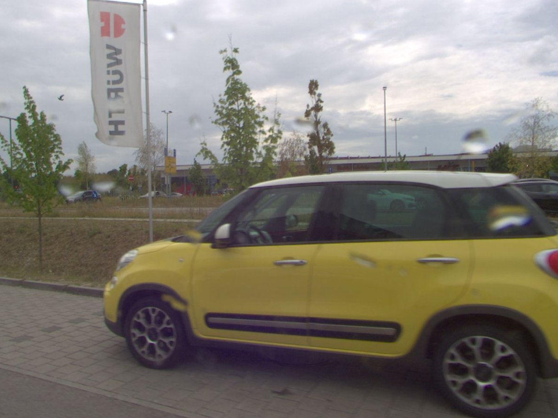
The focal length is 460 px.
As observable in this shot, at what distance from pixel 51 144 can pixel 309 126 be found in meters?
10.3

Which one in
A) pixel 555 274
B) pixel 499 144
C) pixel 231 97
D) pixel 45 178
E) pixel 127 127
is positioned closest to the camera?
pixel 555 274

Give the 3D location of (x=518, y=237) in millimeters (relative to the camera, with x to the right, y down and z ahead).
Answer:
(1601, 184, 3301)

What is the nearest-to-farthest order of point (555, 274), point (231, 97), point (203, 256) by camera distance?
point (555, 274), point (203, 256), point (231, 97)

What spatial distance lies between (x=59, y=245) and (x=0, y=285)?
9157 mm

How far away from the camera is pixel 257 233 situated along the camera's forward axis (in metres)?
3.91

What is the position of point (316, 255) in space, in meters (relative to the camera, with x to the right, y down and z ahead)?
(0.28, 0.34, 3.56)

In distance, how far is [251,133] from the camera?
10.1 metres

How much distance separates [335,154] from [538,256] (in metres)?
16.6

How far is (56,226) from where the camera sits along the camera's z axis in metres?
17.5

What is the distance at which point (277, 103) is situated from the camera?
1080 cm

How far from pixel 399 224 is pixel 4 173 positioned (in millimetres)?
13054

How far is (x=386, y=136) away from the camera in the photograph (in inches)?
1763

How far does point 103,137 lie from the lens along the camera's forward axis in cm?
1204

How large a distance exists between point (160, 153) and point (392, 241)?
44.9m

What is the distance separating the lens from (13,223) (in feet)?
59.1

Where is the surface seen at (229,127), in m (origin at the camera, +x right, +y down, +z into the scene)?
(-1.21, -1.90, 10.99)

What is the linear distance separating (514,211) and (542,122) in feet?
118

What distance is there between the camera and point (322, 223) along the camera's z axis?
11.8 ft

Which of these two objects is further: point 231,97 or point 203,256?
point 231,97

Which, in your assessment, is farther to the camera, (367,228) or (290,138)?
(290,138)

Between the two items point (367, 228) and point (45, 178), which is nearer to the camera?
point (367, 228)

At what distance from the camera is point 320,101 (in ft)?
63.5
